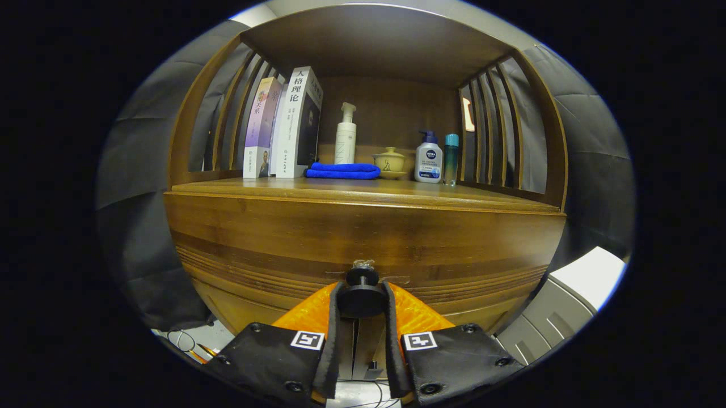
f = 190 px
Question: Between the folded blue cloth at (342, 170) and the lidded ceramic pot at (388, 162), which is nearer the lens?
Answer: That's the folded blue cloth.

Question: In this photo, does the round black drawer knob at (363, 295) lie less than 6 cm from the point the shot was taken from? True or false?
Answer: False

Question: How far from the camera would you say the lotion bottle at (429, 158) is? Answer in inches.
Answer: I'd estimate 15.2 in.

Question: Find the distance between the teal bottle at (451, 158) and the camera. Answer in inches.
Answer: Roughly 15.6 in from the viewpoint.

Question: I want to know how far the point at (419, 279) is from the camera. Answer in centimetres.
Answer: Looks like 15.5 cm.

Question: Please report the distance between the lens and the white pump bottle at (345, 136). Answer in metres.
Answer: 0.365 m, roughly.

